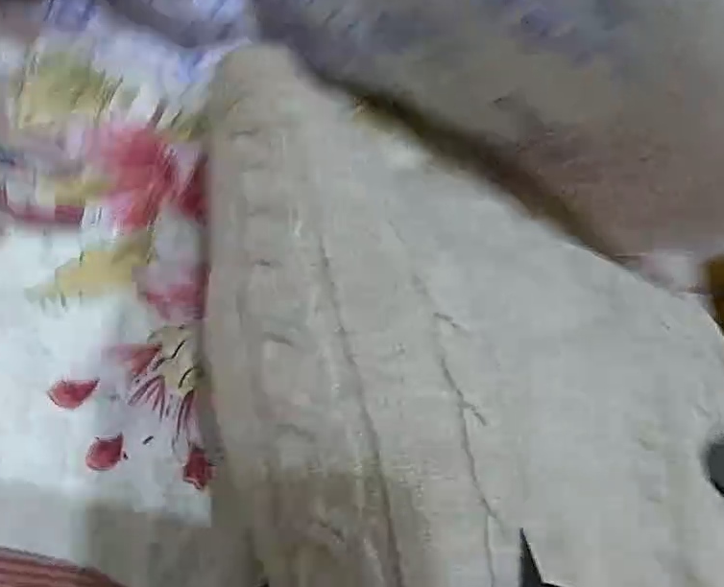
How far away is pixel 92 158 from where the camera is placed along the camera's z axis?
0.16 meters

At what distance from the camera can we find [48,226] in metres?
0.14

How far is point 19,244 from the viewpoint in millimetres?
136

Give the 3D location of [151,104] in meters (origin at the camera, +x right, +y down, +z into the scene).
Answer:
(-0.058, -0.053, 0.179)

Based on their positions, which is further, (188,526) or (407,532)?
(188,526)

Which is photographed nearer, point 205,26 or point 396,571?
point 396,571

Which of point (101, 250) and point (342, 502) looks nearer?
point (342, 502)

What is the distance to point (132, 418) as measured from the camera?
5.38 inches

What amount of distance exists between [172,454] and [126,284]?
0.131 ft

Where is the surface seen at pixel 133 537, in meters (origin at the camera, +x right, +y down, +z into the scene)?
(-0.046, 0.046, 0.124)

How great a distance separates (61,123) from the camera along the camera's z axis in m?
0.16

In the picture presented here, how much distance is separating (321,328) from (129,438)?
0.06 meters

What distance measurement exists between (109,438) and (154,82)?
0.10 meters

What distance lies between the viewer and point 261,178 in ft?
0.41

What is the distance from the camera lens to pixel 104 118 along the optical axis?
16.6 centimetres

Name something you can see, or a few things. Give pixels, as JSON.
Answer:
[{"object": "beige knitted garment", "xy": [409, 390]}]

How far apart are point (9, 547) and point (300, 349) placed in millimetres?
66

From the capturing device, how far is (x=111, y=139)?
0.542 feet
